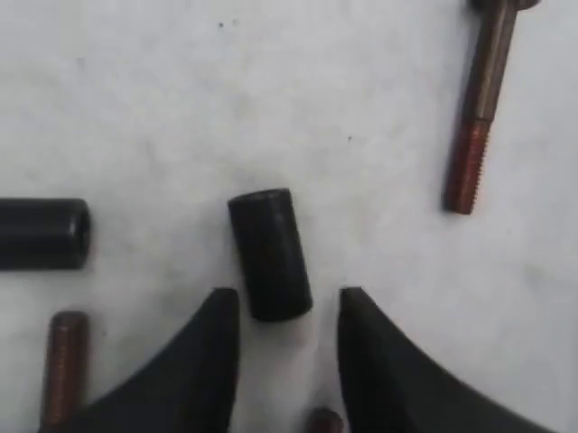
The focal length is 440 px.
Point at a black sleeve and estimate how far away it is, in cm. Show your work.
Position in the image: (270, 244)
Endpoints: (257, 191), (284, 321)
Size in pixels = sqrt((284 - 257)**2 + (321 - 191)**2) = 133 px
Actual size ~ 3.6 cm
Depth = focal length * actual size / size in pixels = 440 * 3.6 / 133 = 11.9 cm
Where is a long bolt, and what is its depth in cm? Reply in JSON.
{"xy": [482, 108], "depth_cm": 13.8}
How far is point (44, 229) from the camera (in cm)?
10.9
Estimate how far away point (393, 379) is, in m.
0.076
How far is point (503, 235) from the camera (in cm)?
15.4
